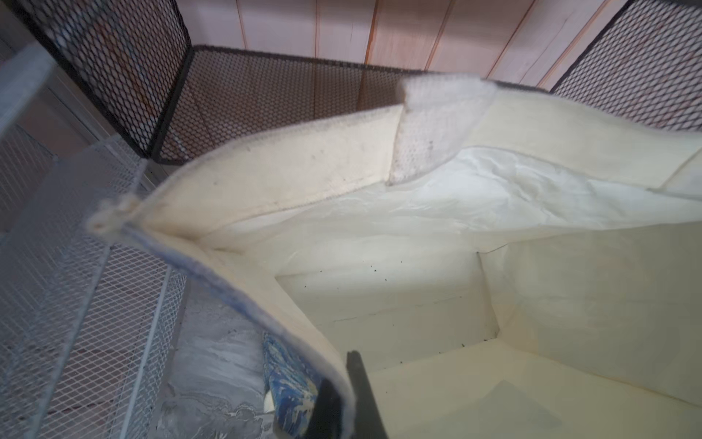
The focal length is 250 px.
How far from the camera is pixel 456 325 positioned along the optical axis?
32.7cm

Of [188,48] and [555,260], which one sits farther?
[555,260]

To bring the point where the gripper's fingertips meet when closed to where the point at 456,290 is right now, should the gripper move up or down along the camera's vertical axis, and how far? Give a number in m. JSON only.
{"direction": "down", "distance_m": 0.035}

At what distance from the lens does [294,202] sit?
8.8cm

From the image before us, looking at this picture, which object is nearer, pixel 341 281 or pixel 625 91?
pixel 625 91

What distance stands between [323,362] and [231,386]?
1.039 feet

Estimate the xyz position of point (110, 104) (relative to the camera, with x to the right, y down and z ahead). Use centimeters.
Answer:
(-11.4, -5.5, 11.9)

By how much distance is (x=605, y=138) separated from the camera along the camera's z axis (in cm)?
10.4

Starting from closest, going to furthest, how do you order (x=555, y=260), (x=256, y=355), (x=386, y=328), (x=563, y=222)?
(x=563, y=222)
(x=555, y=260)
(x=386, y=328)
(x=256, y=355)

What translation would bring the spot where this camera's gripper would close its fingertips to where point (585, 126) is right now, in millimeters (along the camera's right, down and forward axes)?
(99, -88, 5)

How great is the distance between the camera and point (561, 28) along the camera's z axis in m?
0.23

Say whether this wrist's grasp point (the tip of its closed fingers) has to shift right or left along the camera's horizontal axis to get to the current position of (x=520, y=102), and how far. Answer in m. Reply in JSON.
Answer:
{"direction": "right", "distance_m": 0.066}

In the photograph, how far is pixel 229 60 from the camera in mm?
208

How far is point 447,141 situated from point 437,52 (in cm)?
20.3

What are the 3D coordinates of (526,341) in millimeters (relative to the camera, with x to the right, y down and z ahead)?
(212, 128, 285)

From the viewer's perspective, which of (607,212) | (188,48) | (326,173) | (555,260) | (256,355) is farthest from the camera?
(256,355)

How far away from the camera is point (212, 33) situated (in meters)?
0.22

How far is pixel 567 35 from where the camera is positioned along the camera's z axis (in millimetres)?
234

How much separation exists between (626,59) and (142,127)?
31.8cm

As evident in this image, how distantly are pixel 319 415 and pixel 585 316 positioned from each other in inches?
11.17

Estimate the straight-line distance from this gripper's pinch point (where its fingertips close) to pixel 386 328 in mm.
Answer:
231

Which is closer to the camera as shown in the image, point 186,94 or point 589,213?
point 589,213

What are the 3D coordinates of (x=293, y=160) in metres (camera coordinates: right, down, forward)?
(-0.016, -0.019, 0.078)

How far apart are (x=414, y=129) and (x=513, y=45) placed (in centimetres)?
24.6

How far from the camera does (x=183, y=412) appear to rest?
298mm

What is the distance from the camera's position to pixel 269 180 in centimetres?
7.9
